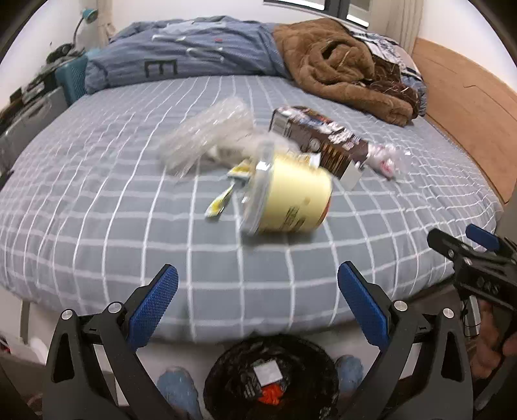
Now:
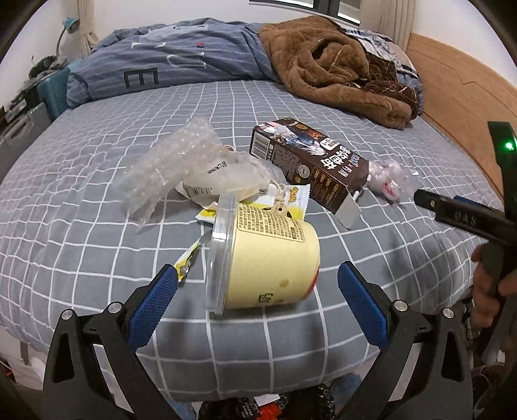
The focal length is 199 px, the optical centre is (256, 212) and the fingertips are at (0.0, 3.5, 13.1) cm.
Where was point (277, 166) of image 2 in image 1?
[293, 140]
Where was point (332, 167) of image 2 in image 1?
[337, 143]
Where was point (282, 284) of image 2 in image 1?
[305, 201]
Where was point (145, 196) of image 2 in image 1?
[185, 155]
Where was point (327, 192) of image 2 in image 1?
[333, 162]
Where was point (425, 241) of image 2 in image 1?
[419, 212]
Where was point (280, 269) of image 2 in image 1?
[304, 189]
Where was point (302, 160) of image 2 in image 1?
[313, 136]
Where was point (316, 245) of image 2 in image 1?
[328, 182]
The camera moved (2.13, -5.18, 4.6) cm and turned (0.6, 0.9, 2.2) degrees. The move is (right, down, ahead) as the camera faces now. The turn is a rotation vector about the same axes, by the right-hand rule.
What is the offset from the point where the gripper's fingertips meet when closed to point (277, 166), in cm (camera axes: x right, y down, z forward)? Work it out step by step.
In image 1: (293, 140)
Lens distortion: too large to triangulate
Estimated depth ≈ 26.2 cm
Right of the camera = (x − centre x) × depth / focal length = (277 − 256) × 26.2 / 199 = 2.8 cm
Down from the camera = (y − centre y) × depth / focal length = (166 − 212) × 26.2 / 199 = -6.1 cm
From the fingertips = (right, down, depth) − fingertips = (2.8, -6.1, 26.2) − (0.0, 3.5, 13.1) = (2.8, -9.6, 13.1) cm
Between the fingers? no
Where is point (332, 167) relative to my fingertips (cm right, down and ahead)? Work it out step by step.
In image 1: (337, 143)
Lens distortion: too large to triangulate
Estimated depth ≈ 22.2 cm
Right of the camera ≈ 9.0 cm
Down from the camera ≈ -5.3 cm
From the fingertips = (right, down, depth) − fingertips = (9.0, -5.3, 22.2) − (0.0, 3.5, 13.1) = (9.0, -8.8, 9.1) cm
Between the fingers? no
